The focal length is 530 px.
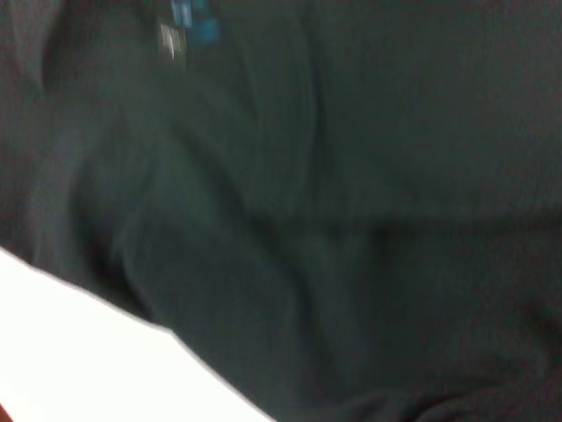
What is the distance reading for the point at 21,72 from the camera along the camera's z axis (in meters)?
0.369
